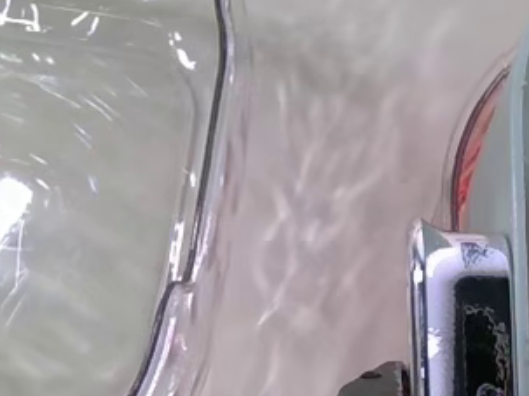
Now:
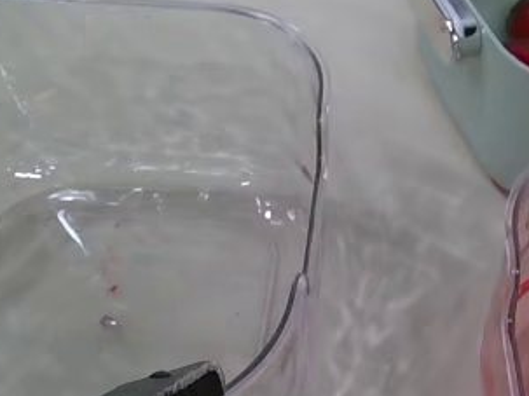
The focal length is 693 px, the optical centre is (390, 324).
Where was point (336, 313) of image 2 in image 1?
[267, 199]
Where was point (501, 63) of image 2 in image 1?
out of view
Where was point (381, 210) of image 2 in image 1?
[336, 44]
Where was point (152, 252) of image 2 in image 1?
[27, 92]
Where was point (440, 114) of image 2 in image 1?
out of view
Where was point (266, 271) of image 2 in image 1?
[179, 130]
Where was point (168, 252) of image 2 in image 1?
[48, 93]
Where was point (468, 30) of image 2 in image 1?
out of view
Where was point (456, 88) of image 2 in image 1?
out of view
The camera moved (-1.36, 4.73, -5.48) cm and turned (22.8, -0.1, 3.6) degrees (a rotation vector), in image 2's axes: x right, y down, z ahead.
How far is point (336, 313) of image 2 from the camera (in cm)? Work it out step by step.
In image 1: (267, 199)
Lens distortion: small
Corrected for the turn = (267, 199) rotated by (-22.8, 0.1, -3.6) degrees = (268, 487)
Parallax in y = 487 − 313 = 174 px
Pixels from centre = 487 − 324 = 163 px
Depth = (focal length × move down − pixels from centre × move ahead) / parallax = (693 × 4.73 − 163 × (-5.48)) / 174 = (3277.89 − (-893.24)) / 174 = 4171.13 / 174 = 24.0 cm
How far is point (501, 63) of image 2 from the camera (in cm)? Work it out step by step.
In image 1: out of view, so can't triangulate
Estimated depth ≈ 23.4 cm
